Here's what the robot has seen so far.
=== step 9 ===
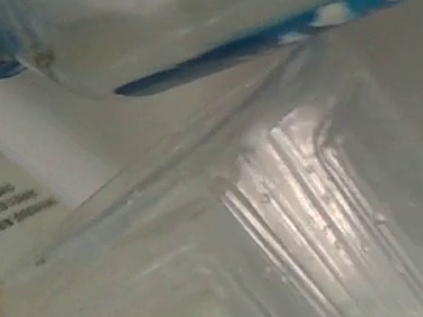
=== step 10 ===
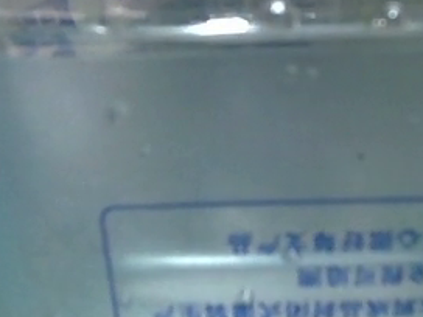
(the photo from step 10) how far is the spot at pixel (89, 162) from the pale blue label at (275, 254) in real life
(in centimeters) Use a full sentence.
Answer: Measured point to point, the pale blue label at (275, 254) and the spot at pixel (89, 162) are 1.5 centimetres apart.
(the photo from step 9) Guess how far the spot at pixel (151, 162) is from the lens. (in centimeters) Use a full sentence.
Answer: The camera sees the spot at pixel (151, 162) at a depth of 13.7 centimetres.
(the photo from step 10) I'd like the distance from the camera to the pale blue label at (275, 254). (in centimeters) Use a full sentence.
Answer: The distance between the lens and the pale blue label at (275, 254) is 4.5 centimetres.
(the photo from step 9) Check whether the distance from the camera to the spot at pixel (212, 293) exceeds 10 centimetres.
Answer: yes
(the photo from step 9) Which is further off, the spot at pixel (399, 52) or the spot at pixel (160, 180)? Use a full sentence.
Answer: Of the two, the spot at pixel (399, 52) and the spot at pixel (160, 180), the farther is the spot at pixel (160, 180).
